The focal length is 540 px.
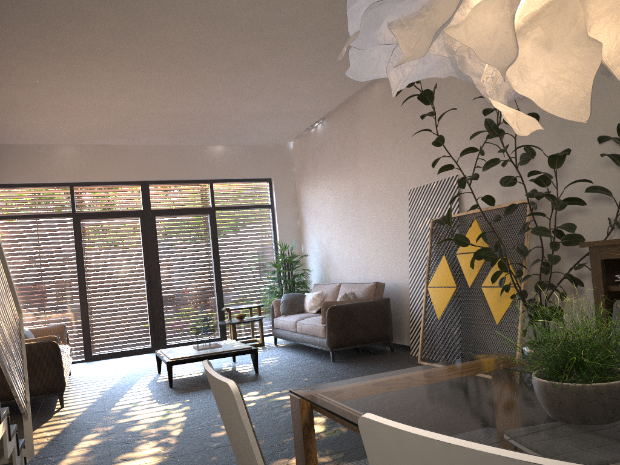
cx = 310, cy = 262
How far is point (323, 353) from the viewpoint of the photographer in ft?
24.0

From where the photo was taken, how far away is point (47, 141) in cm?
803

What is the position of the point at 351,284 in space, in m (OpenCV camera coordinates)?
(0.58, 0.31, 7.54)

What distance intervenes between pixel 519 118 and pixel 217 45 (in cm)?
445

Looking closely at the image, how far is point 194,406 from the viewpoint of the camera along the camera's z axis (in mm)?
4922

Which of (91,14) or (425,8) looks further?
(91,14)

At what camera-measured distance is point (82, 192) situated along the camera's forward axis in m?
8.80

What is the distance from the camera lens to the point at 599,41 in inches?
47.5

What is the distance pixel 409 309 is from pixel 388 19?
5615 mm

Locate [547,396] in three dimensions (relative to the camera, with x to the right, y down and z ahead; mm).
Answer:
(599, 341, 1355)

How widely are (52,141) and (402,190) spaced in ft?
17.3

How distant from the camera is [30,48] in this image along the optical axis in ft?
16.2

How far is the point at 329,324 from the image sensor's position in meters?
6.54

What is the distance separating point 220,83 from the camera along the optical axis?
6.27m

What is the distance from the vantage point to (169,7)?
4.43 m

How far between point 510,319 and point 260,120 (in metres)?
4.65

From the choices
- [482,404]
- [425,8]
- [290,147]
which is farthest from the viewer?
[290,147]

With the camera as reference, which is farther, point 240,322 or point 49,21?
point 240,322

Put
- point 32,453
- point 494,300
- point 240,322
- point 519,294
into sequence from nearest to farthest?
point 32,453 < point 519,294 < point 494,300 < point 240,322

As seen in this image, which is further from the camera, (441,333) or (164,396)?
(441,333)

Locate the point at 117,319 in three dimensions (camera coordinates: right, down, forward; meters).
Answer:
(-3.20, 0.95, 8.92)

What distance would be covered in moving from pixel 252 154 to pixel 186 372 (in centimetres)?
452

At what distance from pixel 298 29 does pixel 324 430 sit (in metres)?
3.62
